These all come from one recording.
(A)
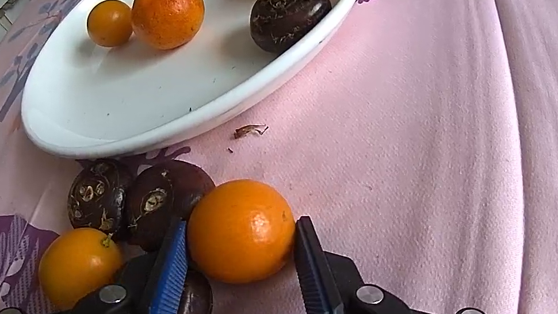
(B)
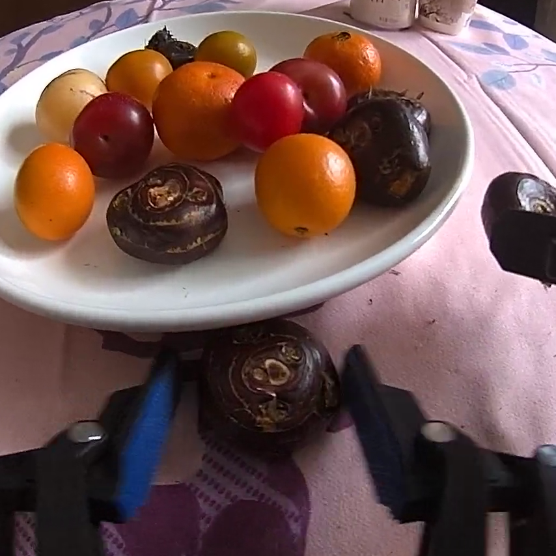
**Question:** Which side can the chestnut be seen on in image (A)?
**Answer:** left

